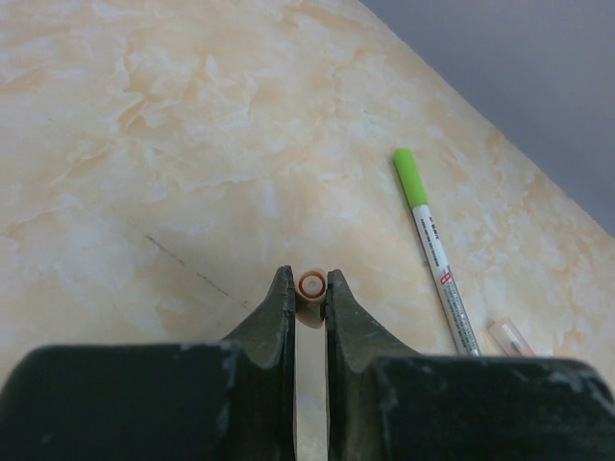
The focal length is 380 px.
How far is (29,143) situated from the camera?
0.169 metres

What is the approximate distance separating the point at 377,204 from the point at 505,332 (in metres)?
0.105

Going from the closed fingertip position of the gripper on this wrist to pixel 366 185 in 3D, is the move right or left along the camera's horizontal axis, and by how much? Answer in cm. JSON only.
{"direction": "right", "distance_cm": 3.3}

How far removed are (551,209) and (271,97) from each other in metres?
0.236

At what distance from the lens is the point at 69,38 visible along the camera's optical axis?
0.201m

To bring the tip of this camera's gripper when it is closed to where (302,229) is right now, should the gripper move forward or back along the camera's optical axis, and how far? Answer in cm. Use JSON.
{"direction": "forward", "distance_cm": 5.4}

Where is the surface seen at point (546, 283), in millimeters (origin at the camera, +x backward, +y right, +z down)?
(-258, 162, 37)

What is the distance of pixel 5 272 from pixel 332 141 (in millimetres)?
179

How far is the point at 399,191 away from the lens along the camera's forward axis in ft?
0.798

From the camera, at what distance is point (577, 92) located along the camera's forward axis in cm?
31.5

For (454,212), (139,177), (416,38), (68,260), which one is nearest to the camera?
(68,260)

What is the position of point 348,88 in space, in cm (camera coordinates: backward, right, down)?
(-26.9, 2.6, -10.2)

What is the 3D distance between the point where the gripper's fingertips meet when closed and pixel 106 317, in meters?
0.086

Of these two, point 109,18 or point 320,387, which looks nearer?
point 320,387

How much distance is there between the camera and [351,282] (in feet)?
0.658

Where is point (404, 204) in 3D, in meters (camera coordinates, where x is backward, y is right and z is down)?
(-0.240, 0.059, -0.017)

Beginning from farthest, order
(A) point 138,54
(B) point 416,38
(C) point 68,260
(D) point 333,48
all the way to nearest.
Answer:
(B) point 416,38 > (D) point 333,48 > (A) point 138,54 > (C) point 68,260

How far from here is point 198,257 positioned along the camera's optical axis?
0.575 feet

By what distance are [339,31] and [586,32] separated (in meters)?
0.195

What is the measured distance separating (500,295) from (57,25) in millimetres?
302

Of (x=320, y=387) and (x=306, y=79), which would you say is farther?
(x=306, y=79)

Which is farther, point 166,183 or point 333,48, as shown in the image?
point 333,48

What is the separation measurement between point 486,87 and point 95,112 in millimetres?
324

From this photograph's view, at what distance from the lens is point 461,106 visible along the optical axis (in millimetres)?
316

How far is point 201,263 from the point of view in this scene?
6.88 inches

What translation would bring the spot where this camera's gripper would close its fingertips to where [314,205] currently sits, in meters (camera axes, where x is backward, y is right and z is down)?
(-0.065, 0.000, -0.034)

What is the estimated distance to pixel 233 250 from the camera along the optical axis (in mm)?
183
